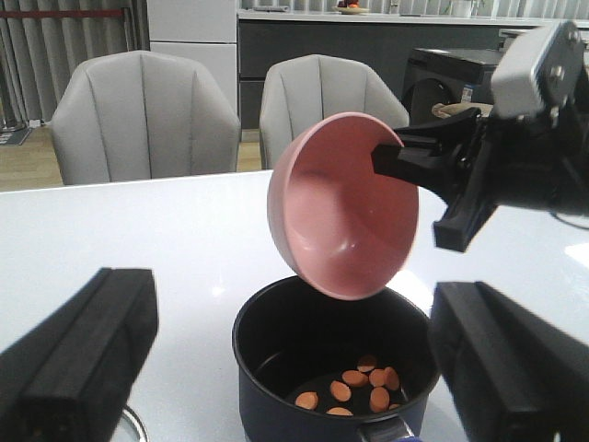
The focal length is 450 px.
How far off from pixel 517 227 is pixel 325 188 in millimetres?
513

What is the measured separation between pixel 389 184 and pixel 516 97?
0.136 m

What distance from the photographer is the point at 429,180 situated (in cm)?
31.6

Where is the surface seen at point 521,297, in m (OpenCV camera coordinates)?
(0.284, 0.122, 0.572)

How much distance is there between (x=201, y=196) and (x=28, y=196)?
0.939 ft

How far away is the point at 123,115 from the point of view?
125.8cm

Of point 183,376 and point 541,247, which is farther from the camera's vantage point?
point 541,247

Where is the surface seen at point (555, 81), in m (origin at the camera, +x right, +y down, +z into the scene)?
(0.135, -0.062, 0.236)

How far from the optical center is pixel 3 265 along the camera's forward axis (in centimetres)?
59.4

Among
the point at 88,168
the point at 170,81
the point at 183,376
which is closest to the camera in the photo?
the point at 183,376

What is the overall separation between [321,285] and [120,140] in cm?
110.1

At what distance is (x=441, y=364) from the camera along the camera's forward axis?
0.317ft

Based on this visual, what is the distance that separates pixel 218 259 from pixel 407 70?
2057 mm

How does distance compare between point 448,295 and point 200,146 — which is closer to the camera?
point 448,295

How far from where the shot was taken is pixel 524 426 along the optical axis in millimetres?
70

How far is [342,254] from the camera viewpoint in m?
0.363

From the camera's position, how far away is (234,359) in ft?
1.492

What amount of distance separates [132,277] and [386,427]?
0.828ft

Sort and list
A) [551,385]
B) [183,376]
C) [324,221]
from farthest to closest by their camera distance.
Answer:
[183,376], [324,221], [551,385]

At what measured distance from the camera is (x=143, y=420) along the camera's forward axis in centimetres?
39.1

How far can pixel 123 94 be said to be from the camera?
1.252m

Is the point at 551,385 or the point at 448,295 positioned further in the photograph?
the point at 448,295

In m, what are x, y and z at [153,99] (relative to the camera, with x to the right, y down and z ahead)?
(-0.404, -0.286, 1.288)
